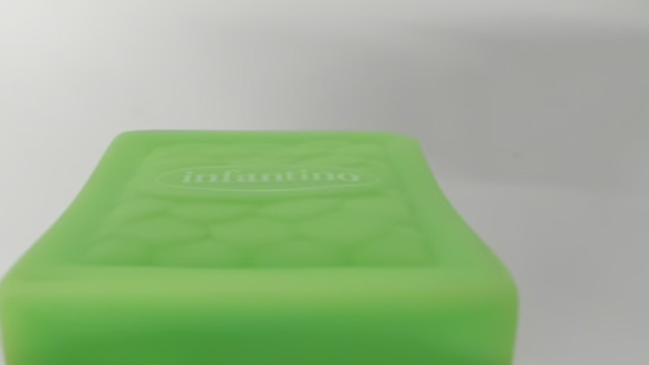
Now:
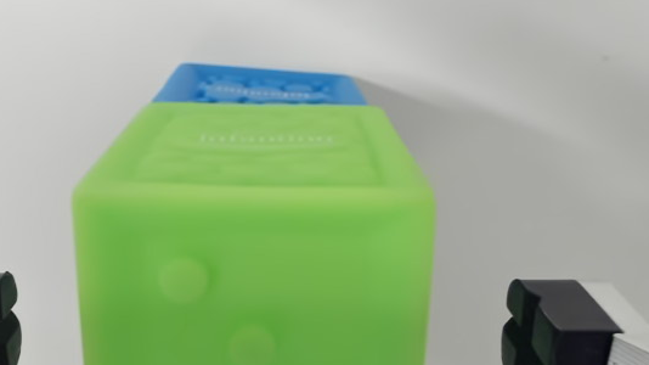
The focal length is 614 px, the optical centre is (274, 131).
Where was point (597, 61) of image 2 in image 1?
[509, 159]
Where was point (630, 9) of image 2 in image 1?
[521, 116]
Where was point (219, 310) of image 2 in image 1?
out of view
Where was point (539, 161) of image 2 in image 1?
[490, 241]
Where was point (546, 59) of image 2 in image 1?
[469, 168]
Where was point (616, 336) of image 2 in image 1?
out of view
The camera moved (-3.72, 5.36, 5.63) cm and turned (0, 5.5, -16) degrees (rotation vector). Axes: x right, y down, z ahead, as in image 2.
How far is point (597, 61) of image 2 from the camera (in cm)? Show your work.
Same point in image 1: (509, 159)
Lens distortion: small
Corrected for the turn = (509, 159) rotated by (0, -5.5, 16) degrees = (428, 212)
Parallax in x = 428 - 597 = -169 px
Pixels from centre = 428 - 274 = 154 px
Depth = (focal length * move right - pixels from centre * move ahead) / parallax = (614 * (-3.72) - 154 * 5.63) / (-169) = (-2284.08 - 867.02) / (-169) = -3151.1 / (-169) = 18.6 cm
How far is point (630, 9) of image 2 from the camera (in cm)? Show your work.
Same point in image 1: (521, 116)
Lens distortion: small
Corrected for the turn = (521, 116) rotated by (0, -5.5, 16) degrees = (450, 175)
Parallax in x = 450 - 630 = -180 px
Pixels from centre = 450 - 274 = 176 px
Depth = (focal length * move right - pixels from centre * move ahead) / parallax = (614 * (-3.72) - 176 * 5.63) / (-180) = (-2284.08 - 990.88) / (-180) = -3274.96 / (-180) = 18.2 cm
